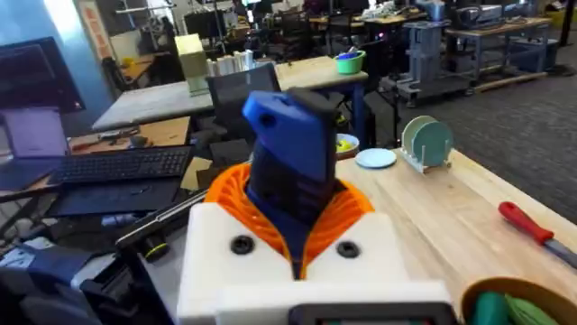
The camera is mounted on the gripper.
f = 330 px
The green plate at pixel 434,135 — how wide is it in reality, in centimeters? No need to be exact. 11
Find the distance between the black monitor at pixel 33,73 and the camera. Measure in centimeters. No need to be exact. 159
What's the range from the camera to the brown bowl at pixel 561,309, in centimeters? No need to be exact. 39
